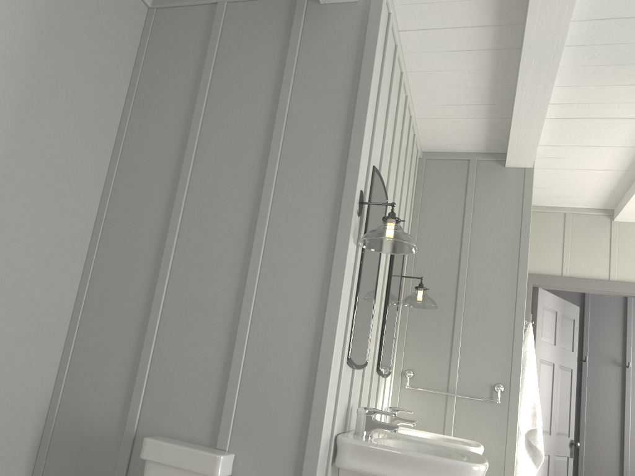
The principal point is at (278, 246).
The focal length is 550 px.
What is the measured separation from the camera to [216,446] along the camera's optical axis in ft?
6.65

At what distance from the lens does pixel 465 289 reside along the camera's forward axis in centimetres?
359

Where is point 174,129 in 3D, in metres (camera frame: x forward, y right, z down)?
(2.49, -0.47, -0.53)

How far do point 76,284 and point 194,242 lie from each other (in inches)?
22.6

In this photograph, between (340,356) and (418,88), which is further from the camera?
(418,88)

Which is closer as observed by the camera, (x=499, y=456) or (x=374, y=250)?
(x=374, y=250)

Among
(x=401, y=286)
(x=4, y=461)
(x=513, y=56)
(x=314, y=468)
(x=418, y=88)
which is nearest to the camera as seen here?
(x=314, y=468)

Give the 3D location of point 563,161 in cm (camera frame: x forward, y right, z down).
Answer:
(372, 193, -58)

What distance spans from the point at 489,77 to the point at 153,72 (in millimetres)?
1744

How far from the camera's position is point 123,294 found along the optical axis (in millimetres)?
2345

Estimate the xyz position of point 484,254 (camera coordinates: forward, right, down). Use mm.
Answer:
(3621, 1357, 52)

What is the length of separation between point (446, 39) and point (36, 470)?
267cm

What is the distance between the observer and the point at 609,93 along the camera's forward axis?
287 centimetres

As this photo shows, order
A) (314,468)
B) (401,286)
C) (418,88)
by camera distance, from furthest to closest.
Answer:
(401,286), (418,88), (314,468)

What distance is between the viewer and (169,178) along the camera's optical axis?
2428 mm

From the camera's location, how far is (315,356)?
6.59ft

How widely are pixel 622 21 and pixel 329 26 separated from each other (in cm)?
125

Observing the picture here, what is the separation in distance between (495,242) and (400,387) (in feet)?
3.73

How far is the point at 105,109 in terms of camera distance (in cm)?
249

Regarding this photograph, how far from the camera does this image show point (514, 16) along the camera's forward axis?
2.43 meters

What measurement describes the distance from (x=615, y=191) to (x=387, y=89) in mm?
2463

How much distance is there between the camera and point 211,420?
6.79 feet

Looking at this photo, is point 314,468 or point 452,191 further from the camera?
point 452,191
